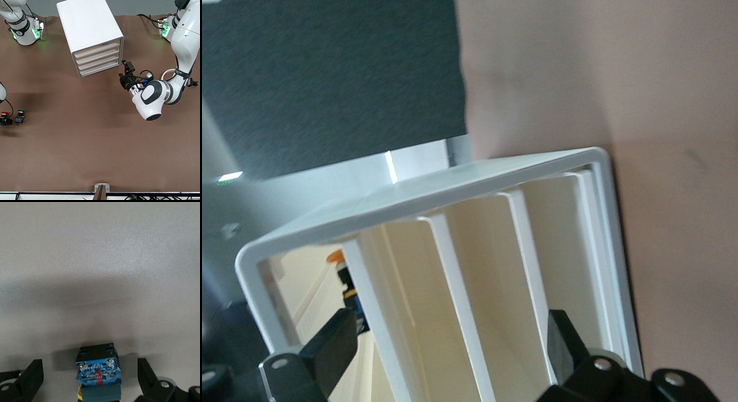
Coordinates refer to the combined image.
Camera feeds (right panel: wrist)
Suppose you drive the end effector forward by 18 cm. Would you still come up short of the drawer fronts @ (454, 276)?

no

